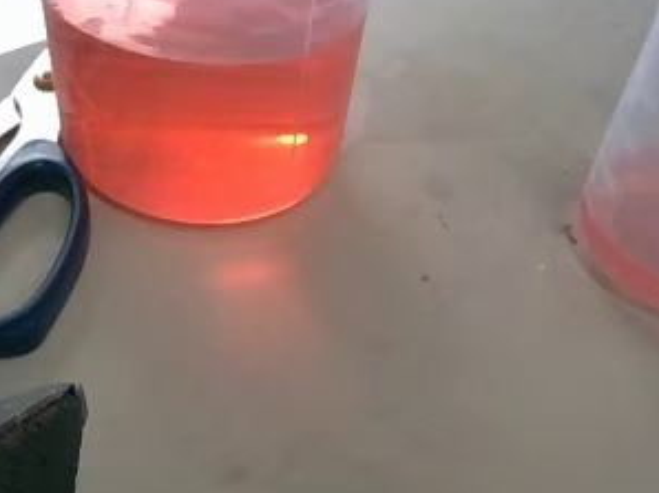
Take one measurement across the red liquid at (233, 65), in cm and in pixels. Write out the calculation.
Actual span ≈ 7.4 cm
Edges: (54, 65), (354, 65)
Span in the image = 354 - 54 = 300 px
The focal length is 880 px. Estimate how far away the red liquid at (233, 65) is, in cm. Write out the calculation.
Depth = focal length × actual span / span in the image = 880 × 7.4 / 300 = 21.7 cm
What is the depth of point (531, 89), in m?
0.296
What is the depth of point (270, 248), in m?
0.236
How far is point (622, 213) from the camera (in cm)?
23.0
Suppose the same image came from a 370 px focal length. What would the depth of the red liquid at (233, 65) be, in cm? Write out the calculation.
Depth = focal length × actual span / span in the image = 370 × 7.4 / 300 = 9.1 cm
